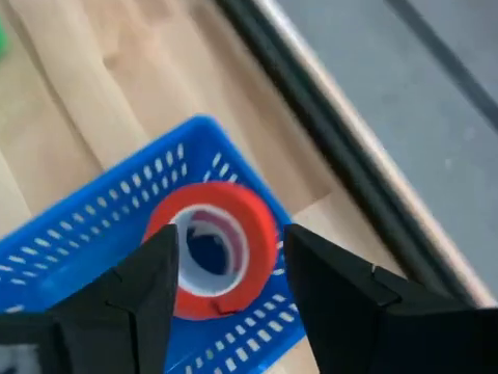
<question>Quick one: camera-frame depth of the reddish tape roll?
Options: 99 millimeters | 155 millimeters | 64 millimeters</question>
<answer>155 millimeters</answer>
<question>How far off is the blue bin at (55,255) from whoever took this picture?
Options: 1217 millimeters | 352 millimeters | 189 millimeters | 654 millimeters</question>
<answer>189 millimeters</answer>
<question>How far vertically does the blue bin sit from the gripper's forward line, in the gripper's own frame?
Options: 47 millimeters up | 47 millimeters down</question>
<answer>47 millimeters down</answer>
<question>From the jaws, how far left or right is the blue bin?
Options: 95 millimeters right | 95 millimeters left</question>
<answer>95 millimeters left</answer>
